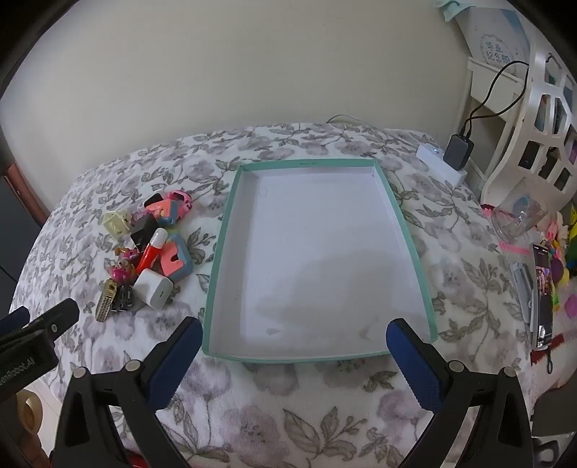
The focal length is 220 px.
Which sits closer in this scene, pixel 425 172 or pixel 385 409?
pixel 385 409

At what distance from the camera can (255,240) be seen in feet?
0.95

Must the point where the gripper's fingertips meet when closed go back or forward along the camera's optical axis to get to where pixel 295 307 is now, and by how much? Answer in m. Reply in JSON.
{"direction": "forward", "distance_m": 0.107}

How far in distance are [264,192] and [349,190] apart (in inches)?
5.30

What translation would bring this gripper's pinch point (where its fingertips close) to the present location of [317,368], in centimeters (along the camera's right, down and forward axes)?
(2.4, 7.8, 7.0)

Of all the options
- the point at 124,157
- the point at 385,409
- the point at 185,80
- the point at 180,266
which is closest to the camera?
the point at 385,409

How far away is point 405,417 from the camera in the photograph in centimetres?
15.8

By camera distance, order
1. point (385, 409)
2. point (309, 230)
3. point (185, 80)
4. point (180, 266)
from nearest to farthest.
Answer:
point (385, 409) < point (180, 266) < point (309, 230) < point (185, 80)

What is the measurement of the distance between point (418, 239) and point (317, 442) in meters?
0.28

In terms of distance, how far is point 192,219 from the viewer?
0.33 m

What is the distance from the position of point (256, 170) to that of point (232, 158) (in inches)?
4.02

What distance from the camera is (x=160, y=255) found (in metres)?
0.27

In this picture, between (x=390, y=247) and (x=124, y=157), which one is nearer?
(x=390, y=247)

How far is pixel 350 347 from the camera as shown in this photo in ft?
0.68

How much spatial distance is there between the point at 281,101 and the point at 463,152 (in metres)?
0.44

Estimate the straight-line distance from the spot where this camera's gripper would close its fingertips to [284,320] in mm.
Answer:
106

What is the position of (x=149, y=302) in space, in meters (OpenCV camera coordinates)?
(-0.172, 0.059, 0.222)

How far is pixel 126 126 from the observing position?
1.586 ft

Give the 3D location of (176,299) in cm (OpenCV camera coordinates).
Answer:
(-14.7, 5.8, 25.0)

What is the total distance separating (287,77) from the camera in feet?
1.38

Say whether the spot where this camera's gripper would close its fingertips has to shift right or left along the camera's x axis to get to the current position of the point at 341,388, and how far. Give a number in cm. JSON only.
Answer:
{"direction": "right", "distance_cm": 4.7}

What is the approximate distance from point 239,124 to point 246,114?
0.04 m

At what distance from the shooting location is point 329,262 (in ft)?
0.87

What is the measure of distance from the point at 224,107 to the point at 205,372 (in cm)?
60.0

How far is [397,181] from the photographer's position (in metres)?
0.35

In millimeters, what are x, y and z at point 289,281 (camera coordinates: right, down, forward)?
(-3, 32, 254)
